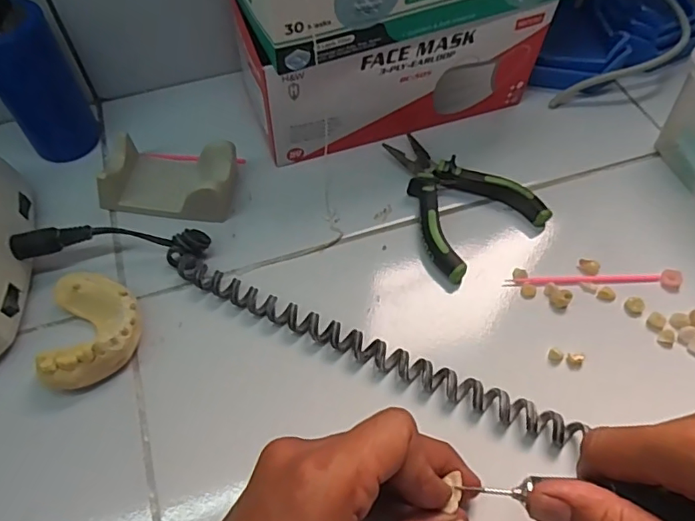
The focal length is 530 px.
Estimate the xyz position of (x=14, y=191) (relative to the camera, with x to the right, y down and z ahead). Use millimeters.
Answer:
(-213, -44, 324)

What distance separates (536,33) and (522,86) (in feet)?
0.149

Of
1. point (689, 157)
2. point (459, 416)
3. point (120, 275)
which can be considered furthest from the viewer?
point (689, 157)

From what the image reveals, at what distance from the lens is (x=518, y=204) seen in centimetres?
35.6

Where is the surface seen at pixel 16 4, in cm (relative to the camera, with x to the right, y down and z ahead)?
(-20.3, -15.7, 31.0)

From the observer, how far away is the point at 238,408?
29.1 centimetres

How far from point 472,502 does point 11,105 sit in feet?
1.208

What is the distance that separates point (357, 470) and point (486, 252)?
189 mm

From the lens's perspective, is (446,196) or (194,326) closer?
(194,326)

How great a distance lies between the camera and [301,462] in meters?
0.204

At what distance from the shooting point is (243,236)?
35.1cm

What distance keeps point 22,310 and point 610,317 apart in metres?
0.354

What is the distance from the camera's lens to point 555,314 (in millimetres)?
324

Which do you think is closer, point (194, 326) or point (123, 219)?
point (194, 326)

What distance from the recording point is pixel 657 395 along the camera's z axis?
11.81 inches

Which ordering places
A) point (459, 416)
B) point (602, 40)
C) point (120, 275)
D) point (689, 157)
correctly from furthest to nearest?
point (602, 40), point (689, 157), point (120, 275), point (459, 416)

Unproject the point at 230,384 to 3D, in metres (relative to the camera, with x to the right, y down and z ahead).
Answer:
(-0.067, 0.071, 0.298)

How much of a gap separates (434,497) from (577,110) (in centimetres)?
32.0

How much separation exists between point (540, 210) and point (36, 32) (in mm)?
344

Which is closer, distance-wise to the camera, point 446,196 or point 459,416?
point 459,416

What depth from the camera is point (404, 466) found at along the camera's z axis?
0.222 m

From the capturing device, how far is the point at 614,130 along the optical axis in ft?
1.332

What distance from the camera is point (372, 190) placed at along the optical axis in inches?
14.47
